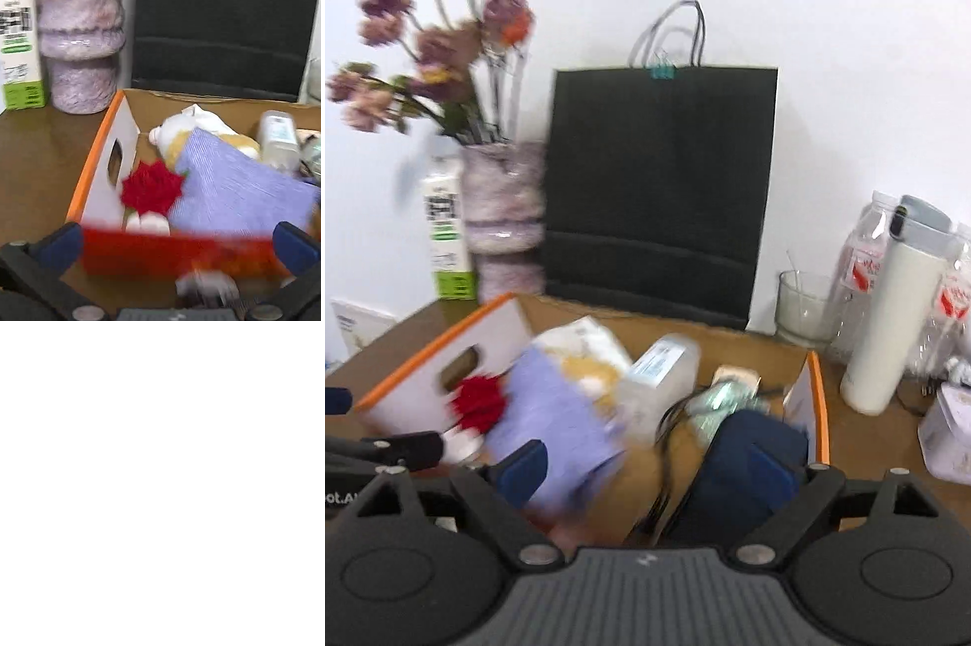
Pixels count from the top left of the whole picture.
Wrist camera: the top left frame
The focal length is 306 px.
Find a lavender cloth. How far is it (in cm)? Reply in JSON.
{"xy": [239, 191], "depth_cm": 26.9}
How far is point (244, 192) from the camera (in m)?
0.268
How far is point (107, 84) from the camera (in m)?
0.454
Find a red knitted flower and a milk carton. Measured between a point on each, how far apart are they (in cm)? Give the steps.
Red knitted flower: at (152, 189), depth ≈ 27.8 cm
Milk carton: at (19, 40), depth ≈ 40.0 cm
Offset across the image ≈ 30.2 cm
Depth offset = 40.0 - 27.8 = 12.2 cm
Total distance = sqrt(offset across the image^2 + depth offset^2) = sqrt(30.2^2 + 12.2^2) = 32.6 cm
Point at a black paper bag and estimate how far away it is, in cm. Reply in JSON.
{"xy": [226, 7], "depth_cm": 37.4}
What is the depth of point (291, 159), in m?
0.296
